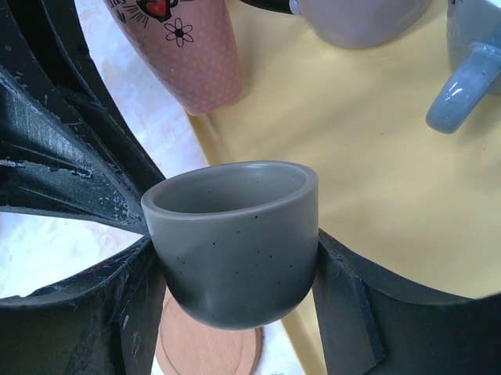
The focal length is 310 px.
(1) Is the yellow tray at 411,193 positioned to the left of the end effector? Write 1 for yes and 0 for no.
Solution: 0
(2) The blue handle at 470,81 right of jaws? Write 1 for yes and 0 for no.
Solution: 1
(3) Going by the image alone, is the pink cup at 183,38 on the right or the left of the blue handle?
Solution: left
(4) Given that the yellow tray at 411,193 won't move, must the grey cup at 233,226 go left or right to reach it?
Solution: right
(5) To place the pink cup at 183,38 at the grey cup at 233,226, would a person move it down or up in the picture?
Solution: down
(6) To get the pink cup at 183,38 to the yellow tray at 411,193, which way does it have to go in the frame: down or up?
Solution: down
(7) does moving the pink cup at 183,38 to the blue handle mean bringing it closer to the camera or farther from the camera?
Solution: closer
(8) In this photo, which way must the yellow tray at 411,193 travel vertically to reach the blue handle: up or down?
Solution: up
